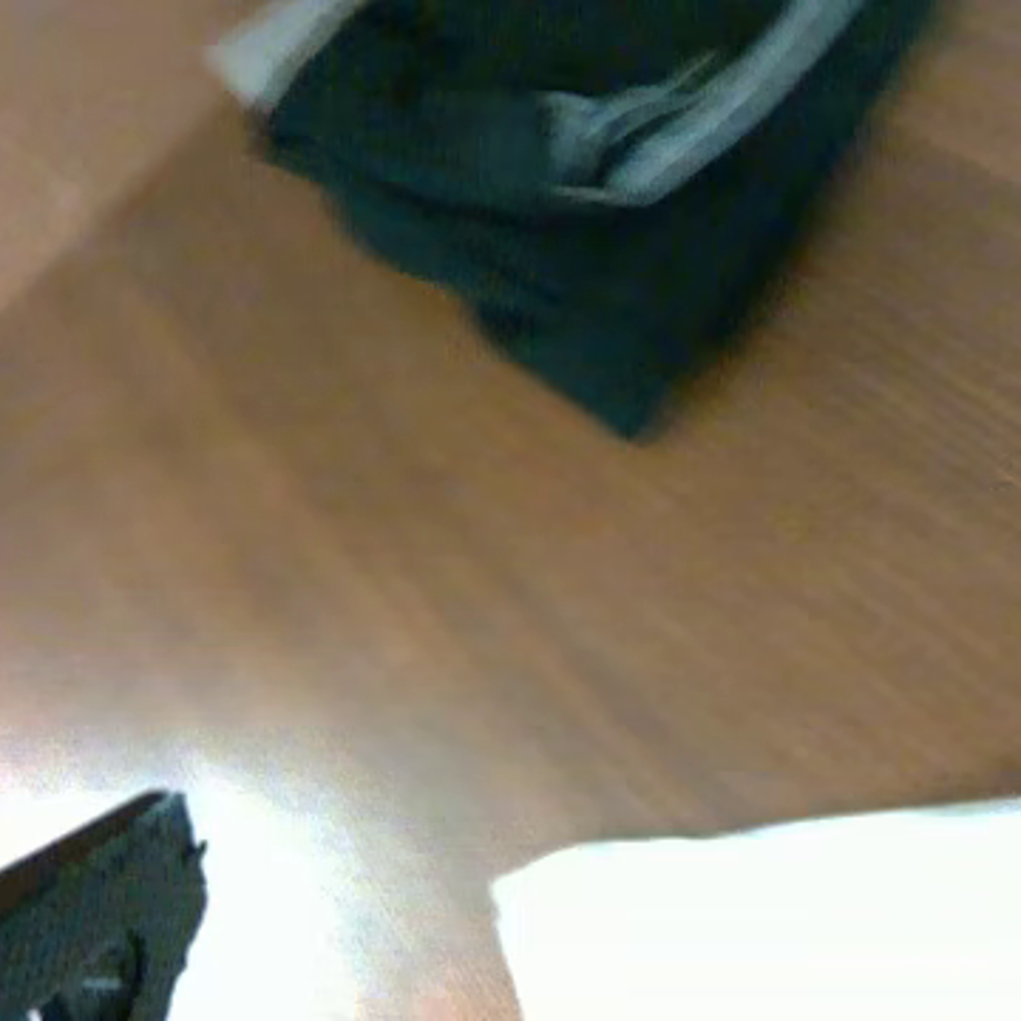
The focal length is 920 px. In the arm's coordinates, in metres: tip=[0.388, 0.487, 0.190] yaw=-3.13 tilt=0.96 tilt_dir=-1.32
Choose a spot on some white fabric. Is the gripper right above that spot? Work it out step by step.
White fabric: pixel (849, 917)
Where the gripper would land: (851, 944)
Error right in the picture ≈ 0.000 m
Error up in the picture ≈ 0.007 m
Picture right, in the arm's axes = (cos(yaw), sin(yaw)) = (cos(-3.13), sin(-3.13)) = (-1.000, -0.012)
Picture up, in the arm's axes = (-sin(yaw), cos(yaw)) = (0.012, -1.000)
Move = error right * picture right + error up * picture up = 0.000 * (-1.000, -0.012) + 0.007 * (0.012, -1.000) = (0.000, -0.007) m
Target = tip + move = (0.388, 0.487) + (0.000, -0.007) = (0.388, 0.480) m
Distance to move = sqrt(0.000^2 + (-0.007)^2) = 0.007 m
Lined up (within 0.02 m)? 0.007 < 0.02, so yes
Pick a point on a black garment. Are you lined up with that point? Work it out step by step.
Black garment: pixel (605, 273)
Where the gripper would land: (851, 944)
Error right in the picture ≈ -0.064 m
Error up in the picture ≈ 0.237 m
Picture right, in the arm's axes = (cos(yaw), sin(yaw)) = (cos(-3.13), sin(-3.13)) = (-1.000, -0.012)
Picture up, in the arm's axes = (-sin(yaw), cos(yaw)) = (0.012, -1.000)
Move = error right * picture right + error up * picture up = -0.064 * (-1.000, -0.012) + 0.237 * (0.012, -1.000) = (0.067, -0.236) m
Target = tip + move = (0.388, 0.487) + (0.067, -0.236) = (0.455, 0.251) m
Distance to move = sqrt(0.067^2 + (-0.236)^2) = 0.245 m
Lined up (within 0.02 m)? 0.245 >= 0.02, so no
